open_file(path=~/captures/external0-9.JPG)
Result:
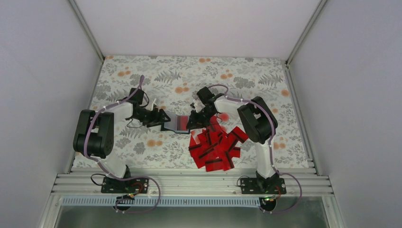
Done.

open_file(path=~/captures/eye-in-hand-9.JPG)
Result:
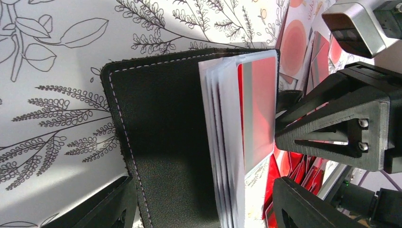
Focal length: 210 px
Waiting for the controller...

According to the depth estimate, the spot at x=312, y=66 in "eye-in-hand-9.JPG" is 23.7 centimeters from the camera.
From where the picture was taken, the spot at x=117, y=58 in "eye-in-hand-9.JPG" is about 9.2 centimeters away.
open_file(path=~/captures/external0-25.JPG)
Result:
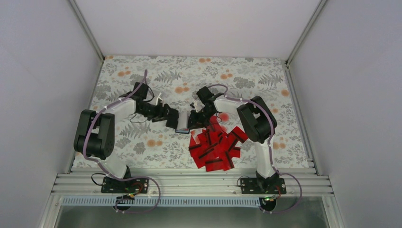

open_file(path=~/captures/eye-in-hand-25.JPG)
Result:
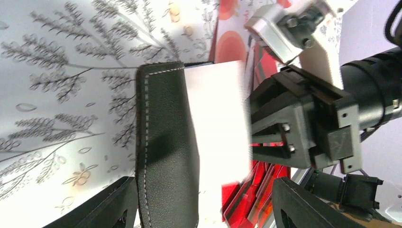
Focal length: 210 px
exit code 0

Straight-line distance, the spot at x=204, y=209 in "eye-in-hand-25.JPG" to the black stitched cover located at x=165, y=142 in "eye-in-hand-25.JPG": 14.7 centimeters.
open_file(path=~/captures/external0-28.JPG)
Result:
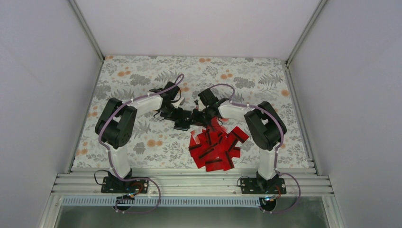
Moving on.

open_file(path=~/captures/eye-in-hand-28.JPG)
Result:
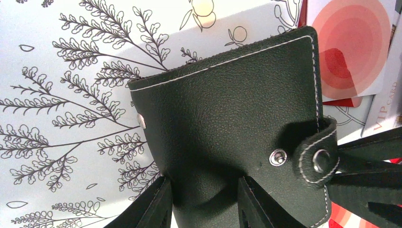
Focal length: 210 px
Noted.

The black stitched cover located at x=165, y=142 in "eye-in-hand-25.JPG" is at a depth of 10.2 centimeters.
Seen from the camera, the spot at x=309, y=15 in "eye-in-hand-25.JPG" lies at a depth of 12.7 centimeters.
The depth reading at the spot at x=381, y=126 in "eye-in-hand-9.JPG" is 14.1 centimeters.
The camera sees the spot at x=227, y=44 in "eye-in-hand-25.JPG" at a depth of 20.5 centimeters.
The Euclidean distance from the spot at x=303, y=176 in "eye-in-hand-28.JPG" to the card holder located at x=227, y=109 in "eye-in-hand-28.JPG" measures 4.4 centimeters.
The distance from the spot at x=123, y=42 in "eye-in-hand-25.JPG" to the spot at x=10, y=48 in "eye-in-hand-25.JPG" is 5.5 centimeters.
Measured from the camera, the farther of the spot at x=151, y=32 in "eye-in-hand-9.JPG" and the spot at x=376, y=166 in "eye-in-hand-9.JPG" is the spot at x=376, y=166 in "eye-in-hand-9.JPG".
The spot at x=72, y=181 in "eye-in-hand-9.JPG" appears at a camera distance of 9.0 centimeters.
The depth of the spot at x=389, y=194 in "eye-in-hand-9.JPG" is 42.2 centimeters.
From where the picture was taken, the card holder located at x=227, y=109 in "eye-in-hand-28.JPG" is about 8.0 centimeters away.
